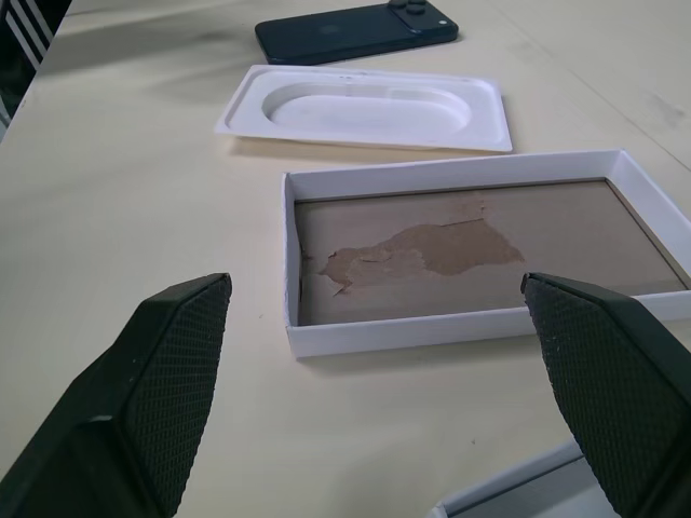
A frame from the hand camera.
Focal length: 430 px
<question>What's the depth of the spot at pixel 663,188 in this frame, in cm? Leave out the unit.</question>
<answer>22.3</answer>
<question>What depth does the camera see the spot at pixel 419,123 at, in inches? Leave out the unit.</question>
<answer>10.7</answer>
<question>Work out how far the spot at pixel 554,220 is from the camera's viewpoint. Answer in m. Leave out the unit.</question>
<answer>0.209</answer>
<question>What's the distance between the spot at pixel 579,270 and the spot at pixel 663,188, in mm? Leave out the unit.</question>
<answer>85</answer>
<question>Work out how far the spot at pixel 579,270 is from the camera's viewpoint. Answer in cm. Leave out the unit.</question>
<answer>18.8</answer>
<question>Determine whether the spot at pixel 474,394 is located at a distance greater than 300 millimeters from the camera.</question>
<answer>no</answer>
